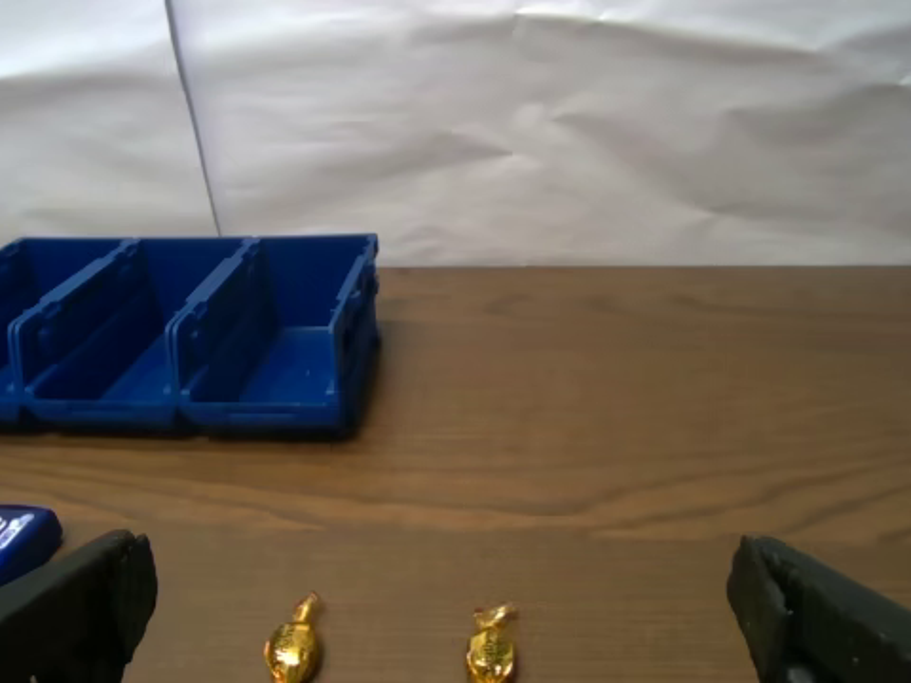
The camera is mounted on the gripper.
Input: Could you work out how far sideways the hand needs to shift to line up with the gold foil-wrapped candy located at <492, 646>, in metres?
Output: Right: 0.016 metres
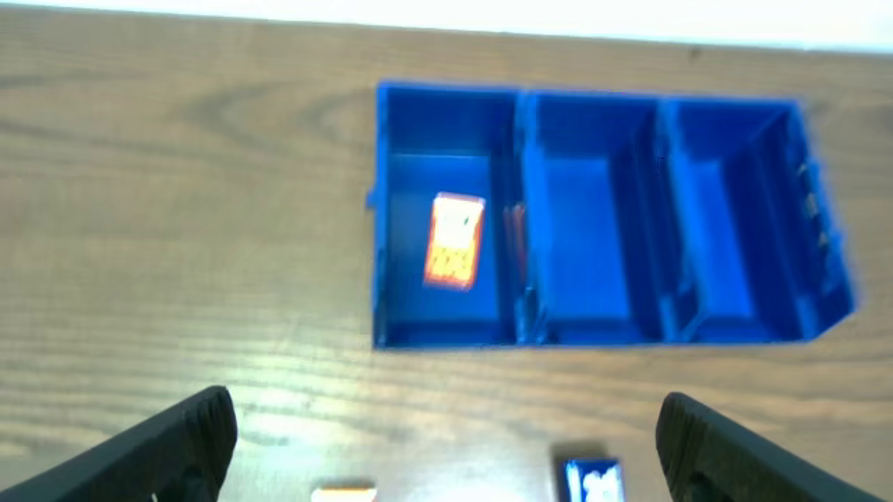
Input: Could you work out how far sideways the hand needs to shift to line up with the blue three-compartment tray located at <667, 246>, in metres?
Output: Right: 0.142 metres
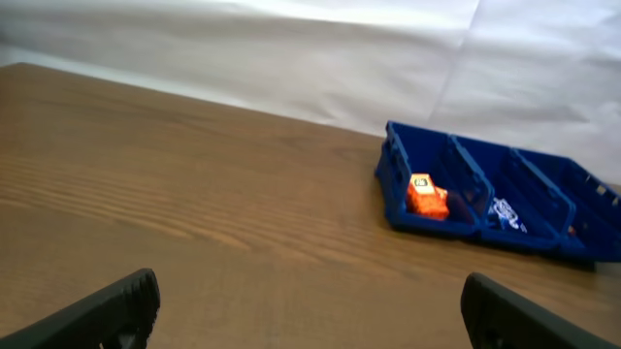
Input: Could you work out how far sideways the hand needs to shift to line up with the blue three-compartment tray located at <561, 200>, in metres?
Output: Right: 0.287 metres
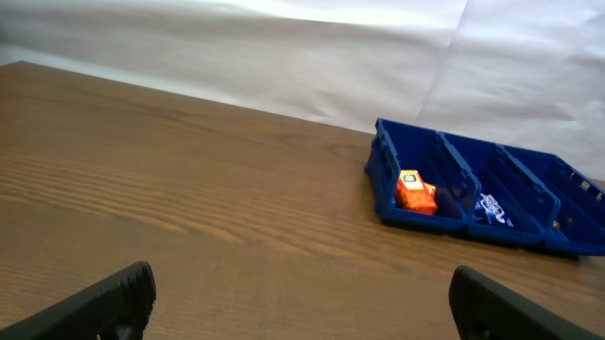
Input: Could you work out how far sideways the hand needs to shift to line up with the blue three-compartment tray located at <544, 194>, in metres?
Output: Right: 0.287 metres
